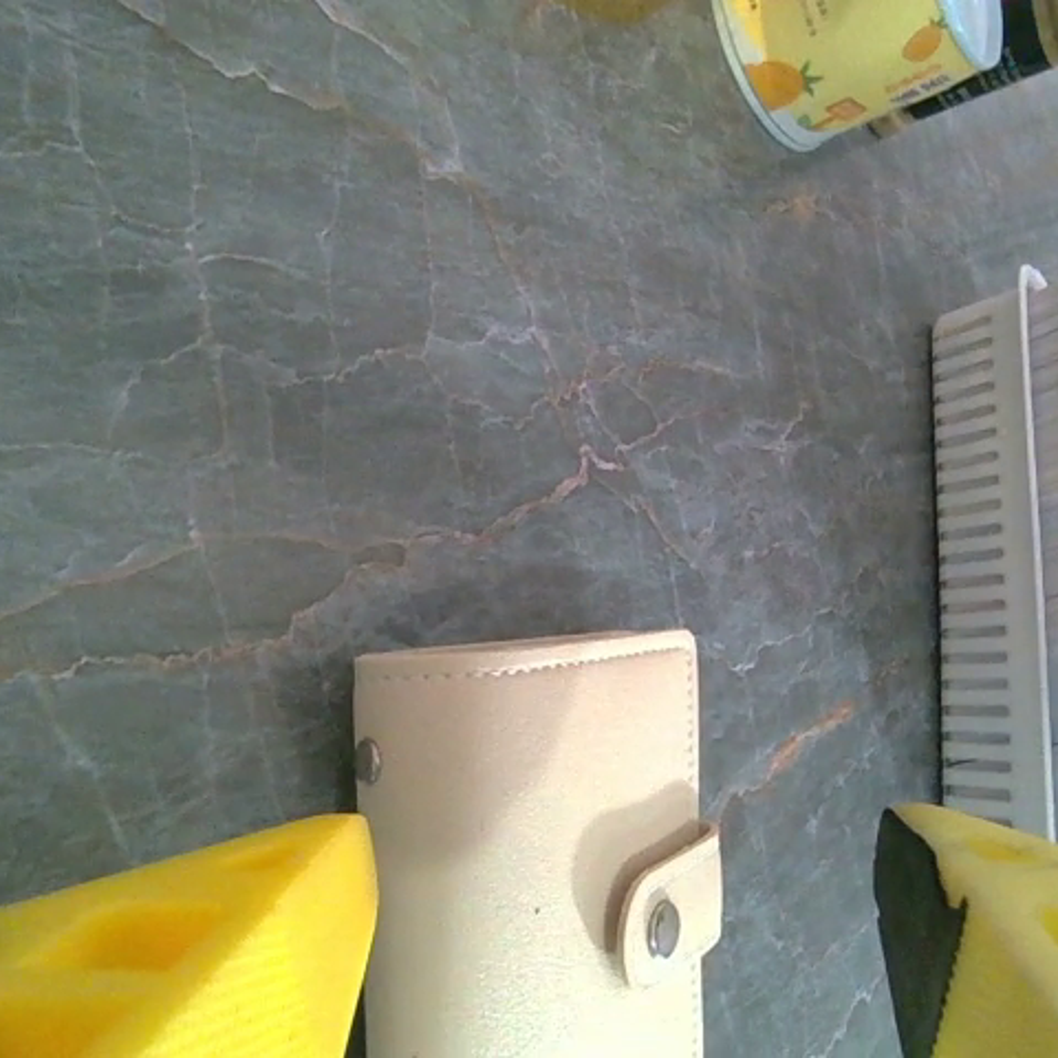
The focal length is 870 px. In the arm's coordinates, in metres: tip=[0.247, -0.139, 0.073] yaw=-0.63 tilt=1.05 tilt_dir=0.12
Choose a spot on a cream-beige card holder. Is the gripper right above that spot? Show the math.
Cream-beige card holder: at (530, 770)
Where the gripper would land: (300, 807)
Offset right in the image ≈ 0.023 m
Offset up in the image ≈ 0.006 m
Image right, in the arm's axes = (cos(yaw), sin(yaw)) = (cos(-0.63), sin(-0.63)) = (0.808, -0.589)
Image up, in the arm's axes = (-sin(yaw), cos(yaw)) = (0.589, 0.808)
Move = offset right × image right + offset up × image up = 0.023 × (0.808, -0.589) + 0.006 × (0.589, 0.808) = (0.022, -0.009) m
Target = tip + move = (0.247, -0.139) + (0.022, -0.009) = (0.269, -0.148) m
Distance to move = √(0.022² + (-0.009)²) = 0.024 m
Lined up (within 0.02 m)? 0.024 ≥ 0.02, so no
